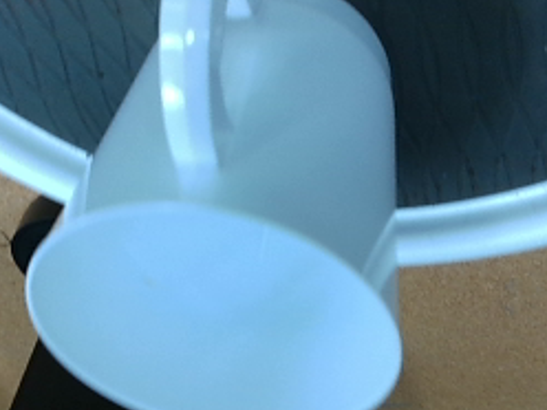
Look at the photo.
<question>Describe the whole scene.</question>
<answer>A pale, rounded object shaped like a cup fills the middle of the view, with a curved loop near the top and pale curved bars reaching out to both sides. Behind it is a dark panel with a faint pattern of lines, and a tan, speckled surface shows lower down. Some black shapes are at the lower left.</answer>
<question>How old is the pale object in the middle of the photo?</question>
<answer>Can't tell from the photo.</answer>
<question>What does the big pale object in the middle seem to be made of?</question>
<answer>It looks like smooth, slightly shiny plastic.</answer>
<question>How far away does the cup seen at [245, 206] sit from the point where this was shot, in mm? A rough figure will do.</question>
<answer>106</answer>
